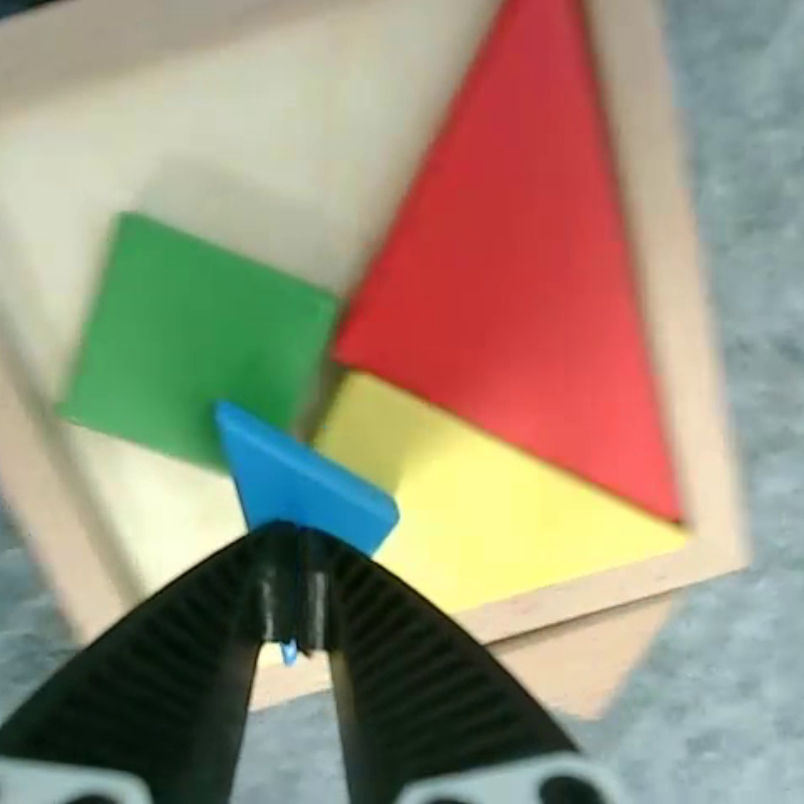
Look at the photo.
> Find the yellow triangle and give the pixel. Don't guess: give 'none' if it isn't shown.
(x=491, y=518)
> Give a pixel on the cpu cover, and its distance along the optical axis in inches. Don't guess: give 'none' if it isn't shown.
none
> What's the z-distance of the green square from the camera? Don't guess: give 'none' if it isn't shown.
It's about 4.6 inches away.
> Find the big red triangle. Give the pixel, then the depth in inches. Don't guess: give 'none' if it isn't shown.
(x=526, y=285), 4.7 inches
